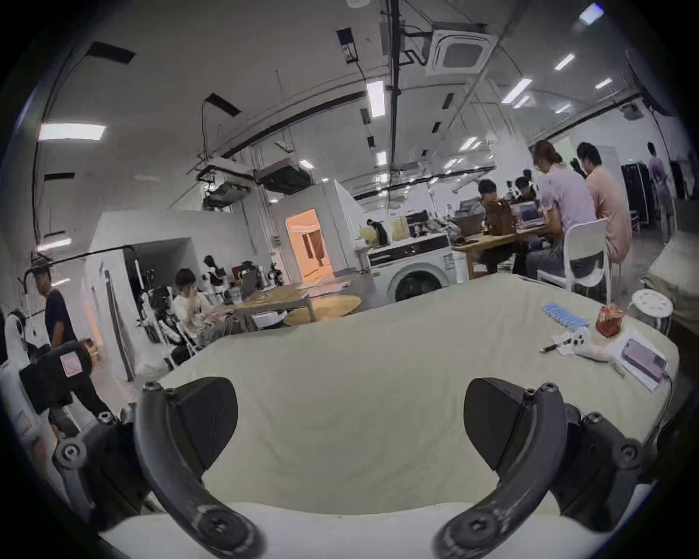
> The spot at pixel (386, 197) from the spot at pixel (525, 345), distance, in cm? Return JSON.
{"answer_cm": 829.6}
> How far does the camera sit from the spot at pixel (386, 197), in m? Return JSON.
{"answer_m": 7.846}
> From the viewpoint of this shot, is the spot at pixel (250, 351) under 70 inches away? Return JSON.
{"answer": true}
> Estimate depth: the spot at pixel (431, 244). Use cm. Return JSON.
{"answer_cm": 131.2}
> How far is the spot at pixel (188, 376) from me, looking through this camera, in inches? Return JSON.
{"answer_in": 28.9}
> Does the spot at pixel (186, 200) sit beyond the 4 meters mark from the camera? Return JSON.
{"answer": true}
